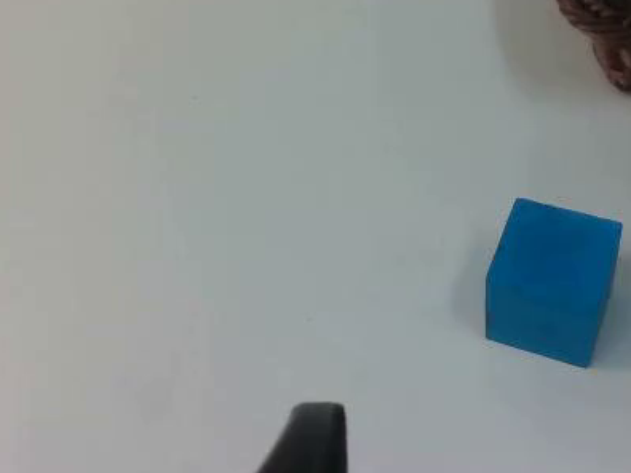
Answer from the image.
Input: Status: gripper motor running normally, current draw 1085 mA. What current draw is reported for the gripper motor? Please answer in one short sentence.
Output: The reported current draw of the gripper motor is 1085 mA.
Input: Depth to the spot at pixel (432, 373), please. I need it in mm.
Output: Somewhere near 444 millimeters.
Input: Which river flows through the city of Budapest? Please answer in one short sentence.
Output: The Danube flows through Budapest.
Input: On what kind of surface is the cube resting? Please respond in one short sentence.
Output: The cube is resting on a plain white surface.
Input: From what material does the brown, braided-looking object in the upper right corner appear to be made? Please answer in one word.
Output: Rope
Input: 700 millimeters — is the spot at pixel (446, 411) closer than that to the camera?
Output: Yes.
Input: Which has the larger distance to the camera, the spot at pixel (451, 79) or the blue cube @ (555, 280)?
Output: The spot at pixel (451, 79).
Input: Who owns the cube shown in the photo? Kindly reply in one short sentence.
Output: The photo does not allow me to tell who owns the cube.
